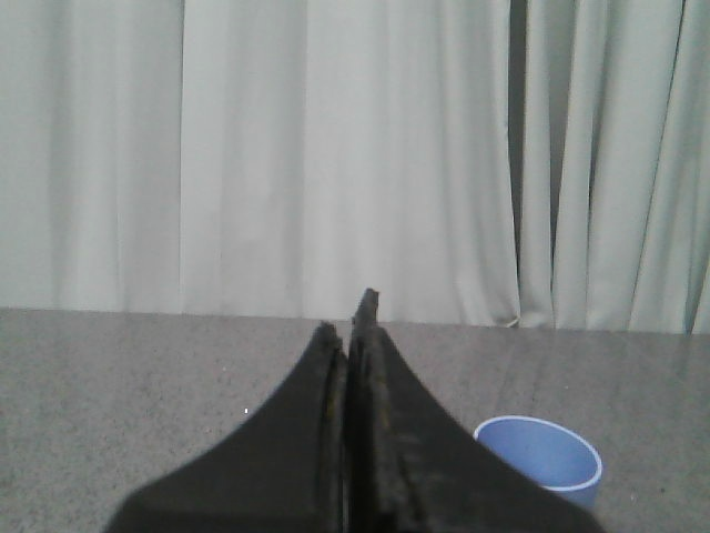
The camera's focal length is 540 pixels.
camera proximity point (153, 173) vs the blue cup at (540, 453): the blue cup at (540, 453)
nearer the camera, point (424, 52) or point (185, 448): point (185, 448)
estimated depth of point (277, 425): 8 centimetres
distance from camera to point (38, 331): 75 centimetres
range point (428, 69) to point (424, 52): 2 centimetres
